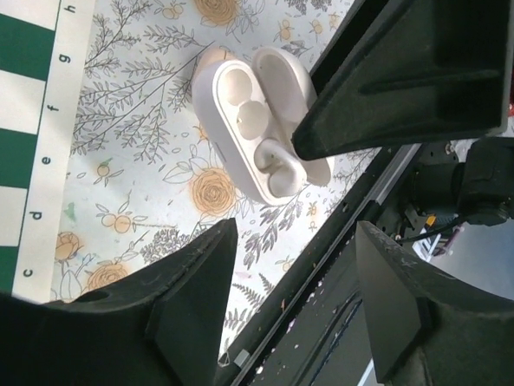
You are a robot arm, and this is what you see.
1. The white charging case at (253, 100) is on the left or the right of the end effector?
left
2. How far is it, along the gripper's heading, from the fingertips to the white charging case in cm? Leave out the unit.
3.9
